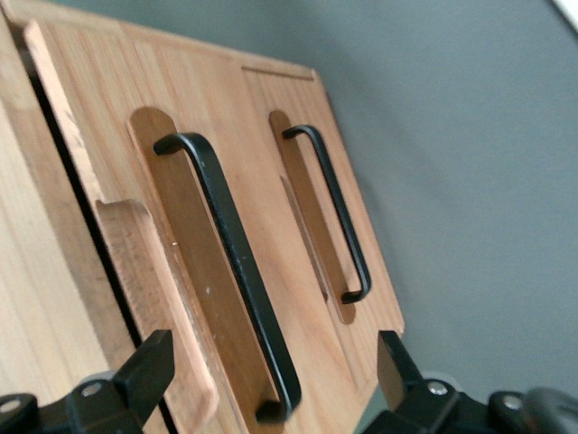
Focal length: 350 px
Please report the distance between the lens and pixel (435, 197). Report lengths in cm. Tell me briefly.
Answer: 38.9cm.
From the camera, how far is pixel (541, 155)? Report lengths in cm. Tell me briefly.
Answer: Roughly 32.8cm from the viewpoint.
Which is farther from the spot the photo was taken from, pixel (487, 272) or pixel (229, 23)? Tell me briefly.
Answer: Pixel (229, 23), by depth.
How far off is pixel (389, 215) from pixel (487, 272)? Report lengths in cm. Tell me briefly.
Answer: That's roughly 12.2cm.
